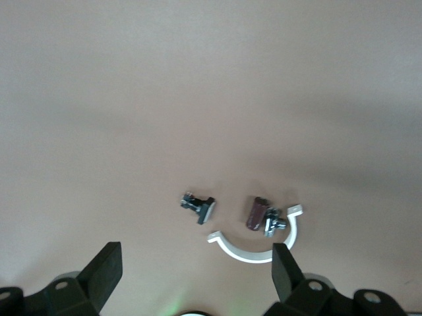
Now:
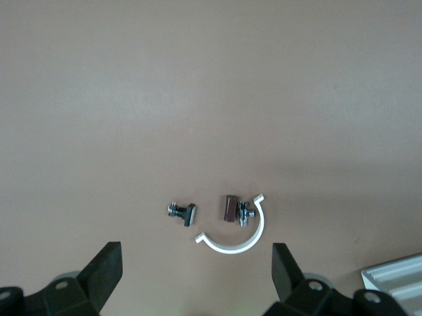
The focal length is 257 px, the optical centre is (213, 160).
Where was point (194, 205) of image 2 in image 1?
[214, 200]
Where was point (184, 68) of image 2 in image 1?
[228, 16]
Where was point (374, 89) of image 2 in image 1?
out of view
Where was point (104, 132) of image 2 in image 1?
[114, 93]
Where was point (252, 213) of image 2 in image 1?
[282, 225]
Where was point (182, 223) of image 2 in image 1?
[196, 218]
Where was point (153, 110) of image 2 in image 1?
[177, 73]
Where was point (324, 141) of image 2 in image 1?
[407, 155]
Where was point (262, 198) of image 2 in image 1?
[299, 212]
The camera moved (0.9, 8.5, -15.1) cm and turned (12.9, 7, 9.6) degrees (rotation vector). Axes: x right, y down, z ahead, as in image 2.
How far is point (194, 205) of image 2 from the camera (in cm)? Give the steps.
Same point in image 1: (214, 200)
Lens distortion: small
With the camera's turn undone = (214, 200) rotated by (-12.9, -7, -9.6) degrees = (194, 265)
Disparity in y = 265 - 205 = 60 px
Pixels from centre = 265 - 160 = 105 px
Depth = (focal length · move down - pixels from centre · move ahead) / disparity = (257 · 8.5 - 105 · (-15.1)) / 60 = (2184.5 - (-1585.5)) / 60 = 3770 / 60 = 62.8 cm
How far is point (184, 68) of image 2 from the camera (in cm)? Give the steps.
Same point in image 1: (228, 16)
Lens distortion: small
With the camera's turn undone = (228, 16) rotated by (-12.9, -7, -9.6) degrees = (179, 86)
Disparity in y = 86 - 68 = 18 px
Pixels from centre = 86 - 160 = -74 px
Depth = (focal length · move down - pixels from centre · move ahead) / disparity = (257 · 8.5 - (-74) · (-15.1)) / 18 = (2184.5 - 1117.4) / 18 = 1067.1 / 18 = 59.3 cm
